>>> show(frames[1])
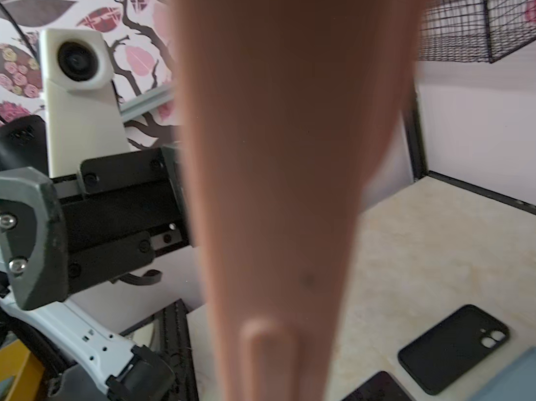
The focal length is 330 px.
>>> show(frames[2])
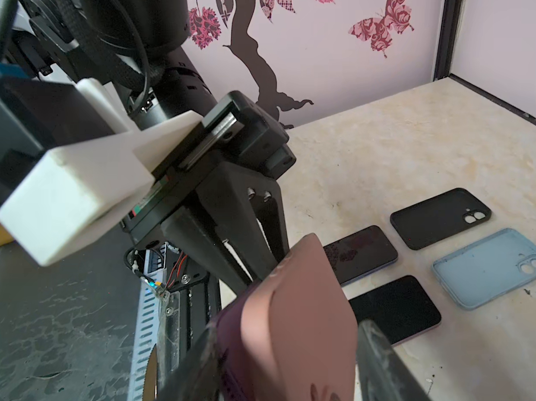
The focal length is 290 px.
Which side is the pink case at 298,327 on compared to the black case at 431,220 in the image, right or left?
left
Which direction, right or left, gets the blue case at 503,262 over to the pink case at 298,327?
left
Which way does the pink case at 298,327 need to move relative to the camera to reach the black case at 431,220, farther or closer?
farther
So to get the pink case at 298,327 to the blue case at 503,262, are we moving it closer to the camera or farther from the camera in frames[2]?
farther
